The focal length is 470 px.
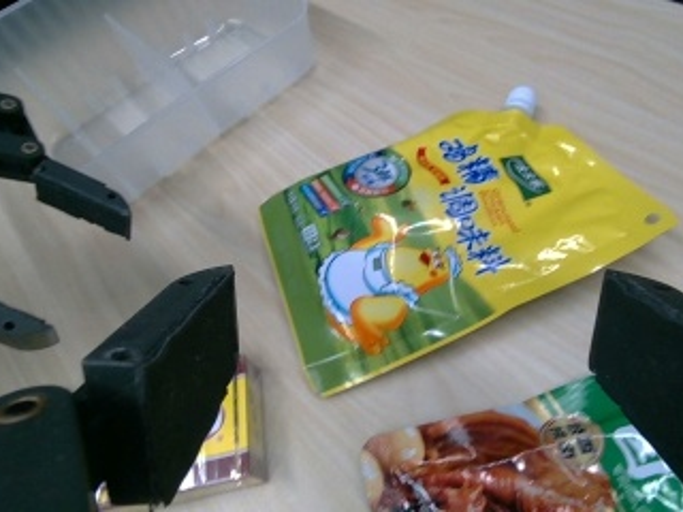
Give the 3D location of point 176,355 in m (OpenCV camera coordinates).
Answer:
(-0.024, 0.015, 0.070)

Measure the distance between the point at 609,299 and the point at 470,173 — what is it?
0.19 m

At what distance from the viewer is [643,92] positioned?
0.30 meters

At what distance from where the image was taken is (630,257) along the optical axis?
24.1 cm

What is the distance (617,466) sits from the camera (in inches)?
7.21

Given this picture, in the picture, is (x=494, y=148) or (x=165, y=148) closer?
(x=494, y=148)

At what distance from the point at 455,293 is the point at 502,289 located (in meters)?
0.02

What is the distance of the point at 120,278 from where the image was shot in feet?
1.03

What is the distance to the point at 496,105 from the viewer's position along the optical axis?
12.72 inches

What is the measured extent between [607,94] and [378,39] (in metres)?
0.19

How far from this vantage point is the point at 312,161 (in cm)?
33.3

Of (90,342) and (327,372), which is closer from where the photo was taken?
(327,372)

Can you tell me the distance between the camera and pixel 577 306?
0.767ft

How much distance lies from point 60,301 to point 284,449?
188 millimetres

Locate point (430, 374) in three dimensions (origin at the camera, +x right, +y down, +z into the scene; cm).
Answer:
(4.5, 6.0, 23.2)

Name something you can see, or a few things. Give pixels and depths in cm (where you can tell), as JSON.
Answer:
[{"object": "yellow spouted pouch", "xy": [451, 244], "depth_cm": 25.3}, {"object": "clear plastic container", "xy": [133, 73]}]

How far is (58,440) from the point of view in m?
0.05

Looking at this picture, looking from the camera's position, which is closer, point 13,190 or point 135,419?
point 135,419
